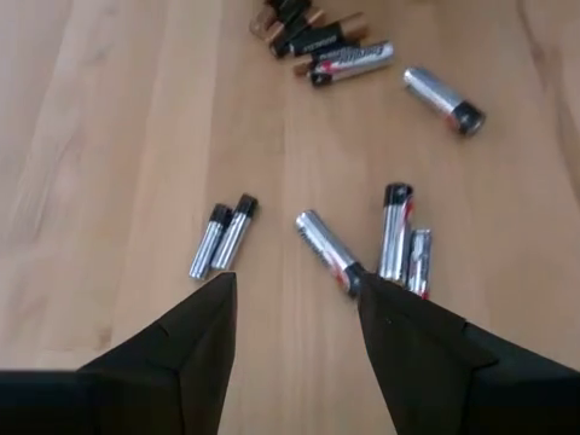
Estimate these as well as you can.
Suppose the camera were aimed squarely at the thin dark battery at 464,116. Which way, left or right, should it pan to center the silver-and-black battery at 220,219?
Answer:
Left
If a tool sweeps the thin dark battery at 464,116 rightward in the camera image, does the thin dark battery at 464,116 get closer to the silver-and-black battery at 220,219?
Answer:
No
